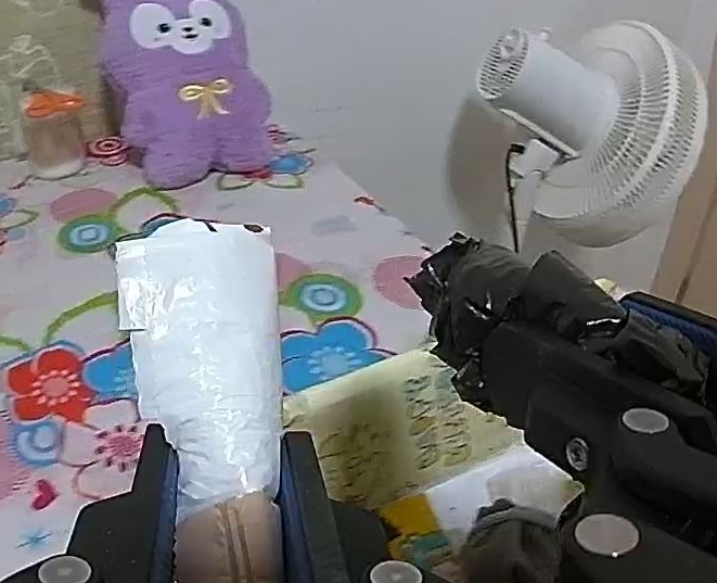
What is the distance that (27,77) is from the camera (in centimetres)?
57.3

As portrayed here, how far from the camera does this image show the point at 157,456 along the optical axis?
10.1cm

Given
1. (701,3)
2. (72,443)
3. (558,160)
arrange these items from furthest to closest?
1. (701,3)
2. (558,160)
3. (72,443)

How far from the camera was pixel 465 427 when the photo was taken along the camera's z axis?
0.29 metres

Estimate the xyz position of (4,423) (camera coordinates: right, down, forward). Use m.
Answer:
(-0.193, 0.076, 0.328)

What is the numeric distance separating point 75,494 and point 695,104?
0.72 metres

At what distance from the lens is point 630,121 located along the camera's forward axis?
0.71 meters

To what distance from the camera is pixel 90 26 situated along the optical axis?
0.58m

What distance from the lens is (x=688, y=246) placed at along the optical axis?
1.26 m

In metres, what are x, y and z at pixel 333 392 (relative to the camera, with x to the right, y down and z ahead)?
(-0.008, 0.036, 0.236)

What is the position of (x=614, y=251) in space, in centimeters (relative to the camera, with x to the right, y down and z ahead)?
(52.0, -7.6, 127.8)

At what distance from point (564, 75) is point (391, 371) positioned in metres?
0.58

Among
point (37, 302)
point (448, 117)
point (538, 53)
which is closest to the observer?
point (37, 302)

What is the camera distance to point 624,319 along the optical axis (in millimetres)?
116

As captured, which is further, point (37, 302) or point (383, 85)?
point (383, 85)

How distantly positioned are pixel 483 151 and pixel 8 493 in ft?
2.66

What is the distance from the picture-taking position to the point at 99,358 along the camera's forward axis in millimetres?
380

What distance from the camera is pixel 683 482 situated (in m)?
0.07

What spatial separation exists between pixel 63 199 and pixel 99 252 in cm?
10.4

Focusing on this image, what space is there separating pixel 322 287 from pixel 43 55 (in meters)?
0.38

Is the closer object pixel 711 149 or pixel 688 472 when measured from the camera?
pixel 688 472

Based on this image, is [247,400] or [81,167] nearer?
[247,400]
